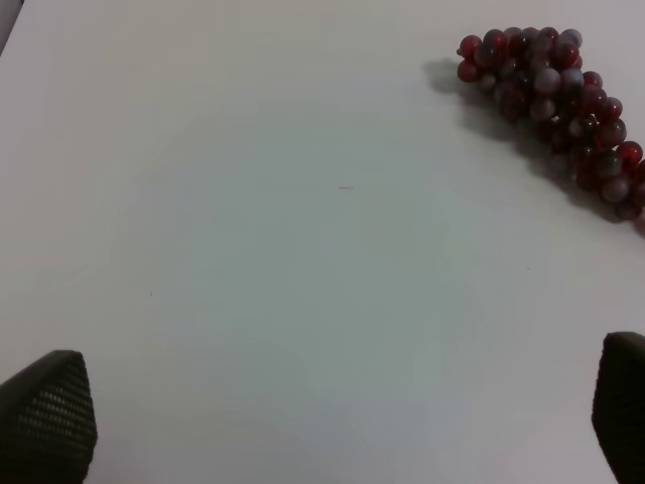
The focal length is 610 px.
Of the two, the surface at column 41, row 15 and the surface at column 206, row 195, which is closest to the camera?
surface at column 206, row 195
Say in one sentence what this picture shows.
A bunch of dark red grapes lies on a plain white surface, with dark gripper fingers showing at the lower left and right edges.
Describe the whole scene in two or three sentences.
The view looks down on a mostly empty, pale surface with a few tiny marks on it. A cluster of shiny, dark red and purplish grapes sits at the upper right, running off the right edge of the frame. Two black gripper fingers, the left one with a visibly textured face, poke in from the lower corners.
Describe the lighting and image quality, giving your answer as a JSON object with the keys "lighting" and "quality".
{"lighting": "soft and diffuse, with a dull grey-green cast in the middle and faint shadows beside the object", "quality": "fairly clear but slightly soft"}
